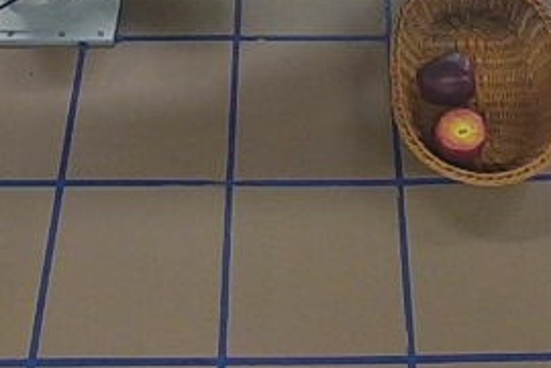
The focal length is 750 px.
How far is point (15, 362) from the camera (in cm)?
94.6
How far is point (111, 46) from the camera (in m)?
1.178
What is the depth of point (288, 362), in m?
0.945
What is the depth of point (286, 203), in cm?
104.9
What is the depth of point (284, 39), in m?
1.180
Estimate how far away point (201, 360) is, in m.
0.945
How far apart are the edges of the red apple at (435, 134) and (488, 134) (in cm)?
7.1
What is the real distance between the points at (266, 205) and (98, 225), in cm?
23.1
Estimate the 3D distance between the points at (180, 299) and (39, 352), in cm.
18.5
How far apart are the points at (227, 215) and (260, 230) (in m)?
0.050
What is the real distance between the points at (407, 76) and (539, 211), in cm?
26.0
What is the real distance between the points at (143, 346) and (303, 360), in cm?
20.3
